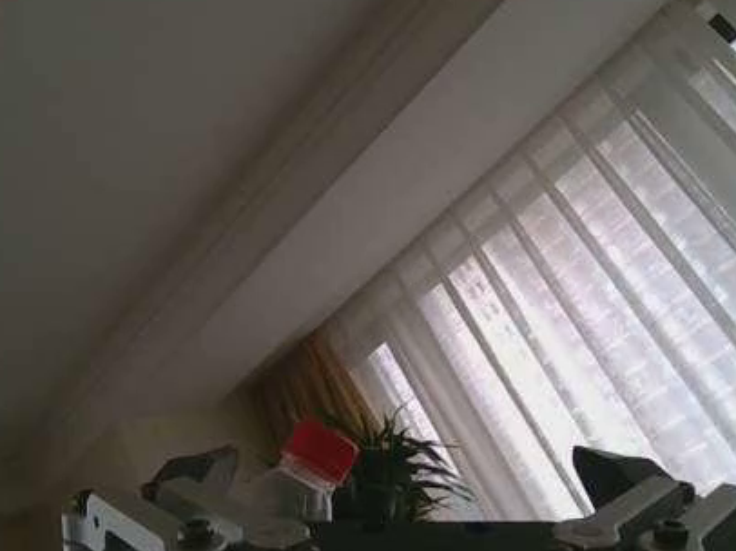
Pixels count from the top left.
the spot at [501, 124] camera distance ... 243.6 cm.
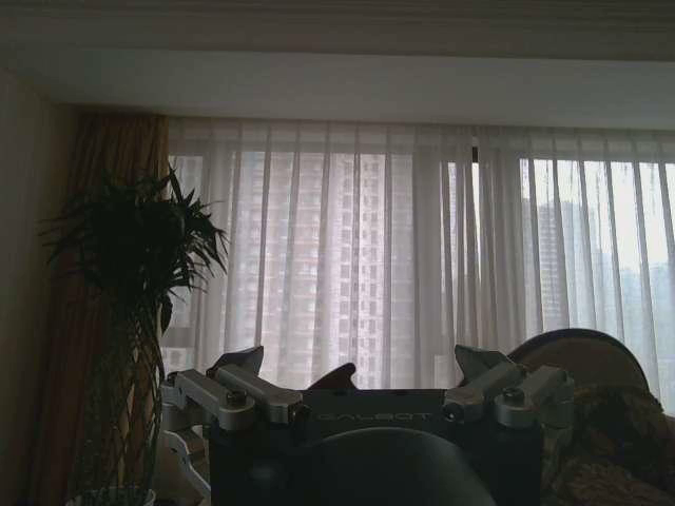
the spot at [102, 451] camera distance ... 193.8 cm.
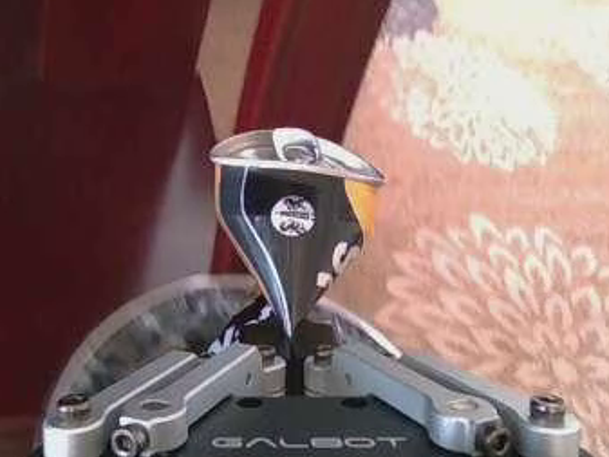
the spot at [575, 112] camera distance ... 126.6 cm.
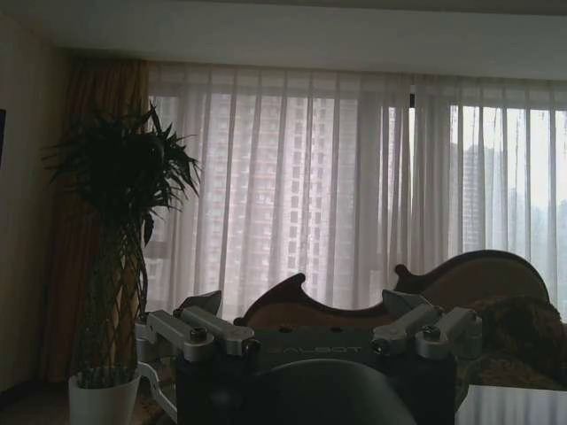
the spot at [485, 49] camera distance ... 206.0 cm.
